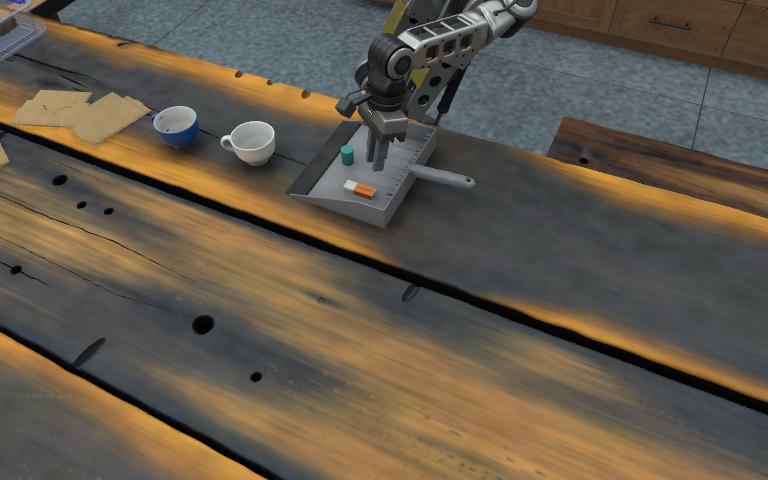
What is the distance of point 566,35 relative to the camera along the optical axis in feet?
9.247

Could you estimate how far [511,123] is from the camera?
2.427 meters

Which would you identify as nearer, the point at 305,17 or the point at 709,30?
the point at 709,30

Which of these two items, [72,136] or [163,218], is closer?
[163,218]

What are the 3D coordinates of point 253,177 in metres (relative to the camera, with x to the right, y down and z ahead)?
(-0.260, -0.125, 1.202)

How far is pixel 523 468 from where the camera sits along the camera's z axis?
2.695 ft

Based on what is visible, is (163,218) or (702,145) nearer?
(163,218)

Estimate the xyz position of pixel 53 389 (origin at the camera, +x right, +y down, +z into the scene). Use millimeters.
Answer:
(-502, 227, 916)

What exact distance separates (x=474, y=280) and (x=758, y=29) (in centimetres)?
213.7

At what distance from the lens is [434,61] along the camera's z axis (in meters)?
1.032

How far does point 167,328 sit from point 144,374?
8.4 centimetres

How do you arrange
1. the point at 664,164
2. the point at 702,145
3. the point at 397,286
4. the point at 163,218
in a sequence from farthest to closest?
the point at 702,145 > the point at 664,164 > the point at 163,218 > the point at 397,286

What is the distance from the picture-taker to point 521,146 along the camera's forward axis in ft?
7.670

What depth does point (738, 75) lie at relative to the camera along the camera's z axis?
2.591 meters

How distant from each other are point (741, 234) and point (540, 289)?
0.392 meters

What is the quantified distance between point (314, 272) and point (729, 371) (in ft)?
2.197

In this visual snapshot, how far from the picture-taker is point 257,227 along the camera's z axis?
3.661 ft

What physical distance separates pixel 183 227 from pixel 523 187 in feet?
2.127

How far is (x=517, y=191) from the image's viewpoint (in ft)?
3.797

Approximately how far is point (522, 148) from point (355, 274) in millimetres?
1475

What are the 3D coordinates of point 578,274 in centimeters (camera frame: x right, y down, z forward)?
(33.2, 5.9, 102.8)

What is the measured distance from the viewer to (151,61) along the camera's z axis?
147.3 centimetres

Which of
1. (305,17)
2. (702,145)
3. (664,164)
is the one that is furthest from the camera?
(305,17)
